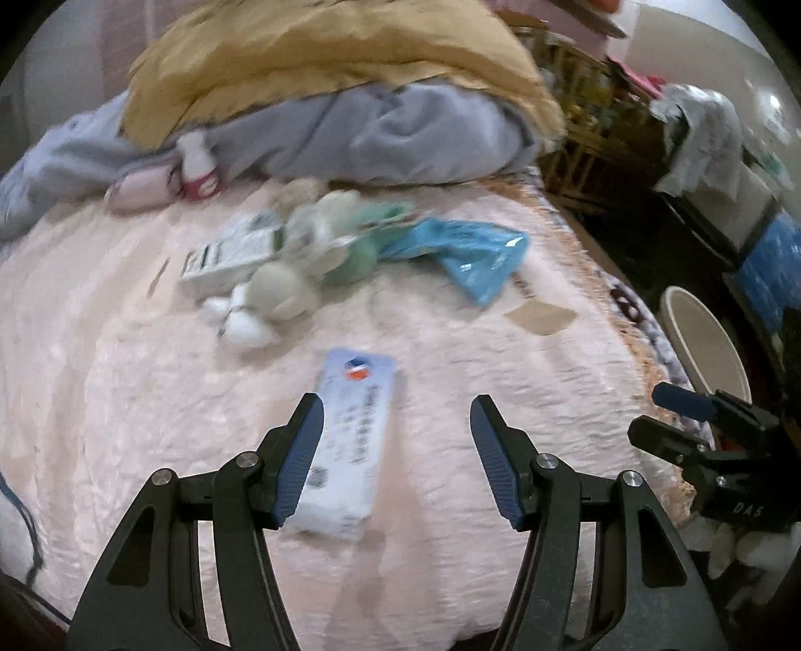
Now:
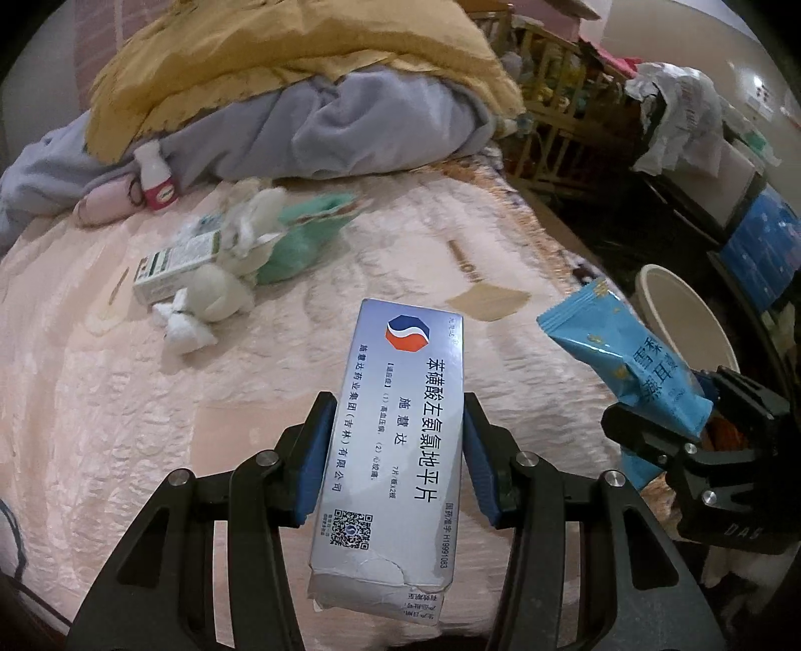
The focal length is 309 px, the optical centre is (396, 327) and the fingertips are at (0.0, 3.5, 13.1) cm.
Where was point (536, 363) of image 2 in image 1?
[585, 375]
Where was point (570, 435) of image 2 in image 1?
[614, 440]
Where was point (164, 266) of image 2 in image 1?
[218, 260]
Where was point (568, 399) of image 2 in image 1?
[611, 408]
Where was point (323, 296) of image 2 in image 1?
[387, 303]
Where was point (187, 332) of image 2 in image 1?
[249, 329]
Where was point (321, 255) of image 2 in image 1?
[381, 262]
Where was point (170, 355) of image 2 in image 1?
[227, 353]
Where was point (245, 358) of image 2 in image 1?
[310, 360]
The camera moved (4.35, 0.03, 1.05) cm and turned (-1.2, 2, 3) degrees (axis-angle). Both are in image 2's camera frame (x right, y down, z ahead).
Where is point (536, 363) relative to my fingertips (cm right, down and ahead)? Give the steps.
In image 1: (585, 375)
Lens distortion: too large to triangulate
Estimated depth ≈ 20.9 cm
Right of the camera ≈ 10.3 cm
Down from the camera ≈ 2.7 cm
Offset = (right, down, depth) - fingertips = (10.3, 2.7, 20.9) - (0.0, 3.5, 13.1) = (10.3, -0.8, 7.8) cm
Between the fingers? no
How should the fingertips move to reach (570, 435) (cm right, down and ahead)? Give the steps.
In image 1: (614, 440)
Lens distortion: too large to triangulate
Estimated depth ≈ 17.3 cm
Right of the camera ≈ 11.6 cm
Down from the camera ≈ 7.3 cm
Offset = (right, down, depth) - fingertips = (11.6, 7.3, 17.3) - (0.0, 3.5, 13.1) = (11.6, 3.8, 4.2) cm
Between the fingers? no
